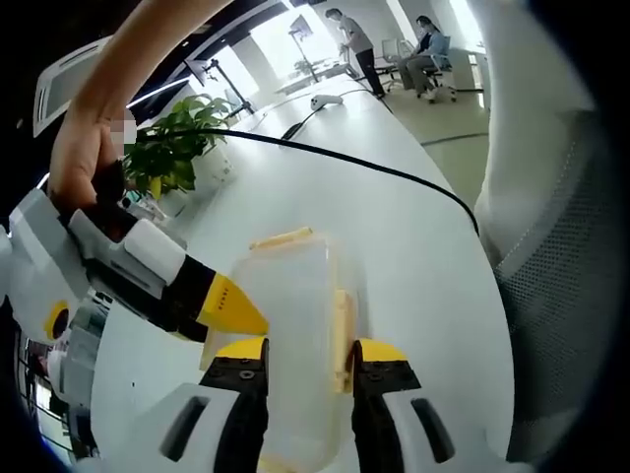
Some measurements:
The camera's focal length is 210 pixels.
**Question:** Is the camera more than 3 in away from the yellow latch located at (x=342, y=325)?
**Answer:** Yes

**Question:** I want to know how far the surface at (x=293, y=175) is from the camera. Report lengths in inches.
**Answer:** 15.8 in

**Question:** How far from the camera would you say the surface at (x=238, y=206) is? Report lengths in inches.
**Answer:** 17.0 in

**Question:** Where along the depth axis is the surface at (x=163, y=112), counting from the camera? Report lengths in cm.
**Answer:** 384.5 cm

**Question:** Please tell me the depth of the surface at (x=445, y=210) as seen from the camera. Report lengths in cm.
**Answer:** 20.5 cm

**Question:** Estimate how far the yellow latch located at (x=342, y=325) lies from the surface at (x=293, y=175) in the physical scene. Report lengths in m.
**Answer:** 0.343 m

